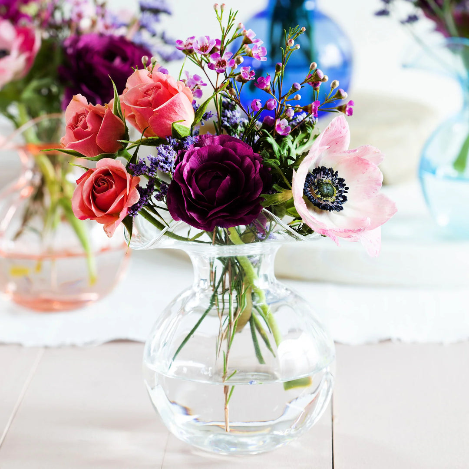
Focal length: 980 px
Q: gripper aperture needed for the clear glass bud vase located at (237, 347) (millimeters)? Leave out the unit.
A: 117
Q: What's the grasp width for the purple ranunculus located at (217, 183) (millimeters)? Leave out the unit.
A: 58
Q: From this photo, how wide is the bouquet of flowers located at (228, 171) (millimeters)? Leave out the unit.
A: 191
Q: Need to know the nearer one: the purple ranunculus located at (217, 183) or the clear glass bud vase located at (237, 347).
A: purple ranunculus
